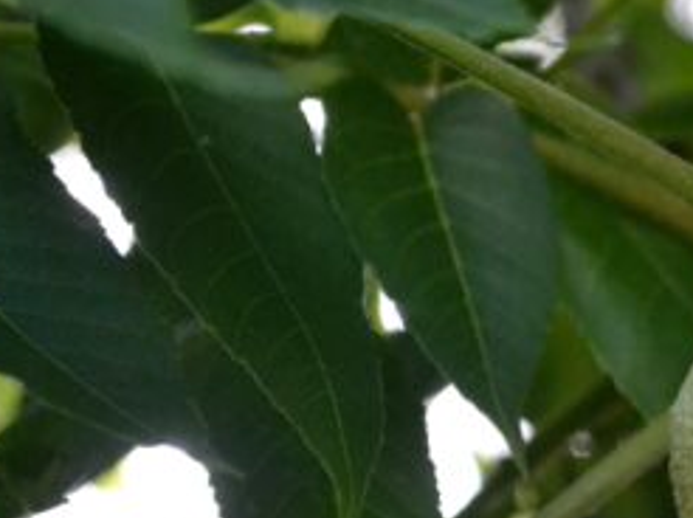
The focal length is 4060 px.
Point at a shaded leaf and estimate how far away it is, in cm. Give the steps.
Position in the image: (240, 243)
Edge pixels: (60, 40), (376, 451)
Span in pixels = √((376 - 60)² + (451 - 40)²) = 518 px
True span ≈ 7.6 cm
Distance from the camera = focal length × true span / span in pixels = 4060 × 7.6 / 518 = 59.6 cm
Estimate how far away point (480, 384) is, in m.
0.632
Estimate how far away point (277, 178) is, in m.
0.601
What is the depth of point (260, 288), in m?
0.593
